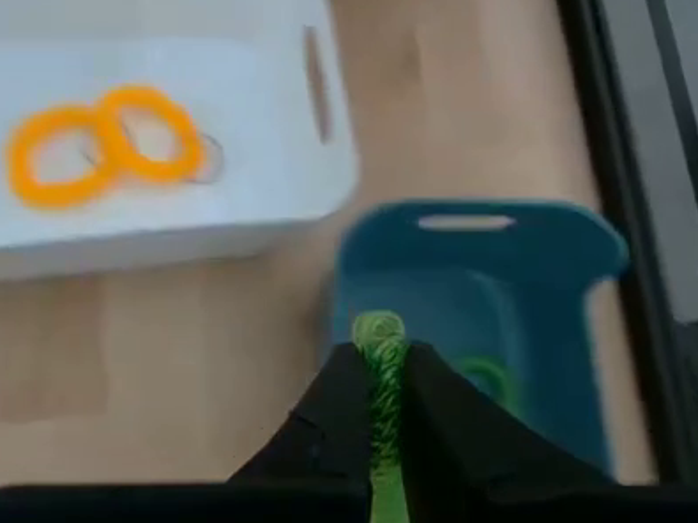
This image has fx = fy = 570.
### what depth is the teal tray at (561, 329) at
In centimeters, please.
About 30.0 cm

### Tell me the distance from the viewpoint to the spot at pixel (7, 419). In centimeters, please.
About 23.8 cm

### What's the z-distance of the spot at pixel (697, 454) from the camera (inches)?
About 12.9 in

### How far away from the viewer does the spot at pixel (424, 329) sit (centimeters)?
About 30.6 cm

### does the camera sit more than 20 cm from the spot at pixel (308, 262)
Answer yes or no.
Yes

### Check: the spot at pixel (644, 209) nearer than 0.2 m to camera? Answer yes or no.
No

